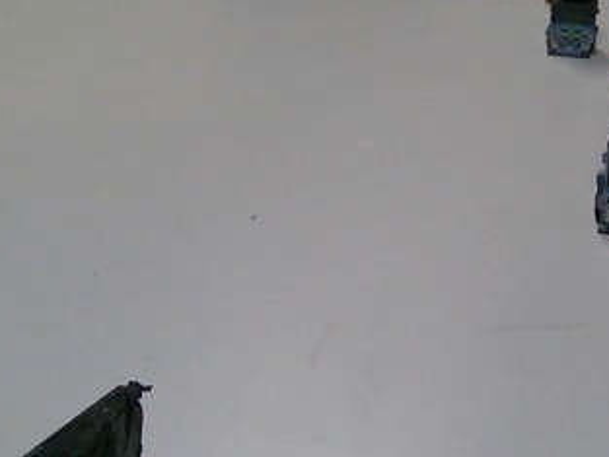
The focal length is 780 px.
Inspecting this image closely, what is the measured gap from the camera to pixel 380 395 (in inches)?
10.27

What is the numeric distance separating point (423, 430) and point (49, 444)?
17.6cm

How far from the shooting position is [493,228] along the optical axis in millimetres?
350

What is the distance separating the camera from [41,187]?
41.0 centimetres

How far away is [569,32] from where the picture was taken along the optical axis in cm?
54.7

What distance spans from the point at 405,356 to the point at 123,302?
11.7 cm

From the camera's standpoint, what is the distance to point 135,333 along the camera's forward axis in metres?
0.299

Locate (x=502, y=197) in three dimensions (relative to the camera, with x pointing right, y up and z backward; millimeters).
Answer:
(98, 15, -376)

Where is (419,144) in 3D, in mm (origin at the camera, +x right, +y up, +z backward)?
(65, 47, -434)

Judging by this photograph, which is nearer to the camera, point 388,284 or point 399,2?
point 388,284

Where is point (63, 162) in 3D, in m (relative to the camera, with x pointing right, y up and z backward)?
(-0.130, 0.036, -0.437)

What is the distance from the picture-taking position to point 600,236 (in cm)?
33.9

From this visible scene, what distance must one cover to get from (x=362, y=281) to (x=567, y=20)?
1.074 feet

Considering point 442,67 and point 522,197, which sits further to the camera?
point 442,67

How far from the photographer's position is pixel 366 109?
0.484 m

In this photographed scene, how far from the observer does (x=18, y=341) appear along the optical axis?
30.1 cm

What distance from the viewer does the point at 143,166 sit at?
428 mm

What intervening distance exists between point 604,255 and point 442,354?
10.0 cm

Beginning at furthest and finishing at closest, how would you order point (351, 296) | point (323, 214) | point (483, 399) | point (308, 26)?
point (308, 26)
point (323, 214)
point (351, 296)
point (483, 399)

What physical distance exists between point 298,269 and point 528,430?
12.5 centimetres

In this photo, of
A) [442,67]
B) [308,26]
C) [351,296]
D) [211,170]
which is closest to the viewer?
[351,296]

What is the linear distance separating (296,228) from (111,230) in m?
0.085

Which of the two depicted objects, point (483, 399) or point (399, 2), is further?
point (399, 2)
